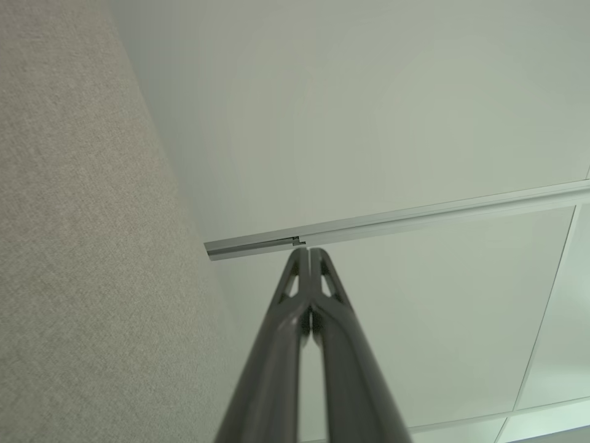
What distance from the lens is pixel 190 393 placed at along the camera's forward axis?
12.49 inches

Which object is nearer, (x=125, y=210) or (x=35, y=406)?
(x=35, y=406)

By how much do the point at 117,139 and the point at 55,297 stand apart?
0.484ft

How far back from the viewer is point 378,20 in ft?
1.569

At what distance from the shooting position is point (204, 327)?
37.9 centimetres

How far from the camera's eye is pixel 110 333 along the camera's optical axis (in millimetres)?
218

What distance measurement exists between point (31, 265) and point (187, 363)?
7.76 inches

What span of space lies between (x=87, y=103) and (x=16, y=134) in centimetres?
7.8

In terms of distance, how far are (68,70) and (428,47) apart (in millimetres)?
511

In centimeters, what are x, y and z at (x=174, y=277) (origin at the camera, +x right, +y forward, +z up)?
(-12.6, 32.6, -5.9)

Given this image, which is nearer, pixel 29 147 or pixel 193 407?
pixel 29 147

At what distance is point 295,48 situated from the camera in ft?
1.642

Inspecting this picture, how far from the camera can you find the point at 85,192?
0.720 ft

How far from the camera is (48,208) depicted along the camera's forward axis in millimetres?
186

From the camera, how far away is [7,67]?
0.567 ft

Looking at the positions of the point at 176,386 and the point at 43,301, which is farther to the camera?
the point at 176,386

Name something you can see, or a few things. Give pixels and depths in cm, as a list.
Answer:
- bench (45,245): 18.0 cm

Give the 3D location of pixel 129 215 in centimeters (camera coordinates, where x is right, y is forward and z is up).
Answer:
(-14.2, 26.6, 0.5)
